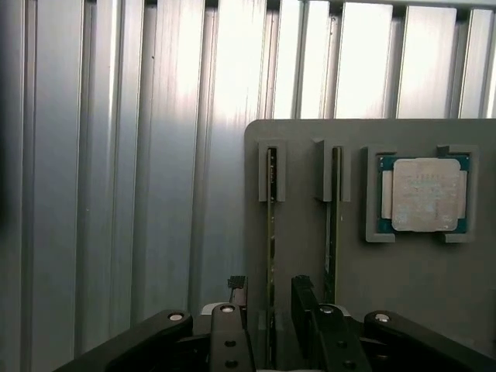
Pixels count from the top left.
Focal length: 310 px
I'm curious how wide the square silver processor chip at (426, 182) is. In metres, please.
0.039 m
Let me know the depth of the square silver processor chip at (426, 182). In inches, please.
7.0 in
